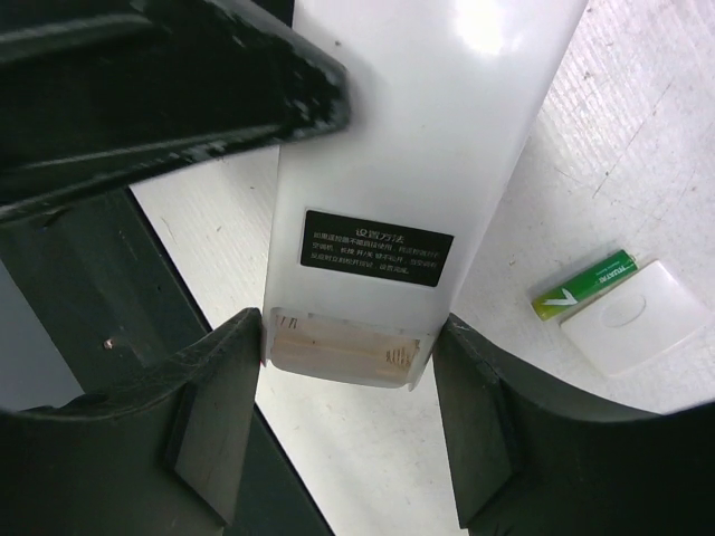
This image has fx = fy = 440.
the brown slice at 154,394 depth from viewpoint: not in the image
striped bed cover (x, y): no striped bed cover in view
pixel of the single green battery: 583,284
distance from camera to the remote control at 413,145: 97 mm
